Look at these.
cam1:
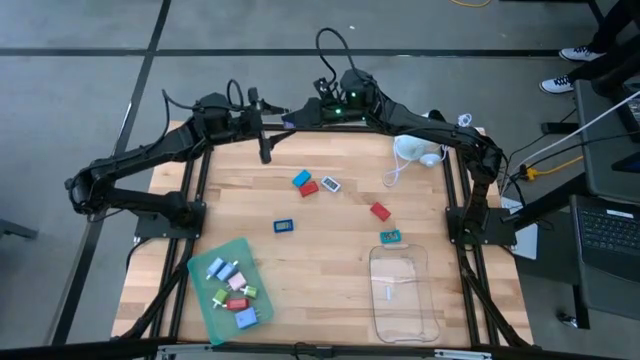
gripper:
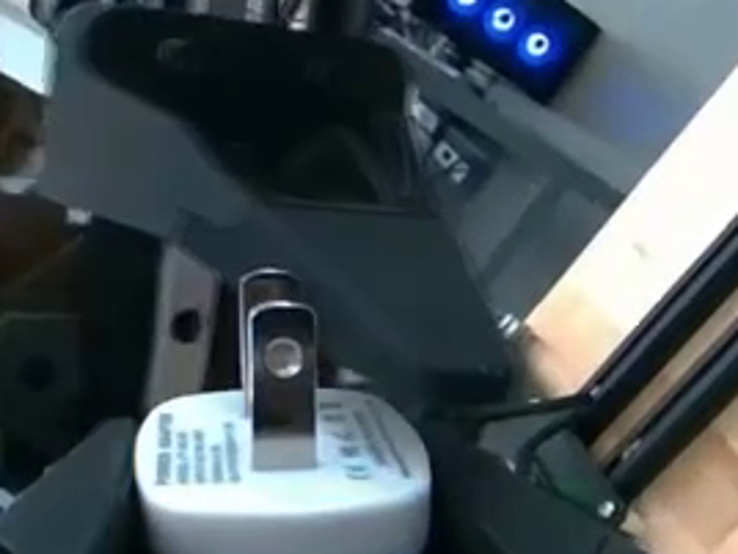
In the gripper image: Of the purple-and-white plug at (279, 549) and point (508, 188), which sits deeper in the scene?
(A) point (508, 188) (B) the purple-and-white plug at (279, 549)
(A)

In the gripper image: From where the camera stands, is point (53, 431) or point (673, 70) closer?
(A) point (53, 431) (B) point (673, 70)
(A)

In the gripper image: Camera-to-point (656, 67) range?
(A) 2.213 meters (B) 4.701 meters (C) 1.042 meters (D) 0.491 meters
(A)

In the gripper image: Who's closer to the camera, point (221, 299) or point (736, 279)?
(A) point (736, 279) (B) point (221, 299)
(B)

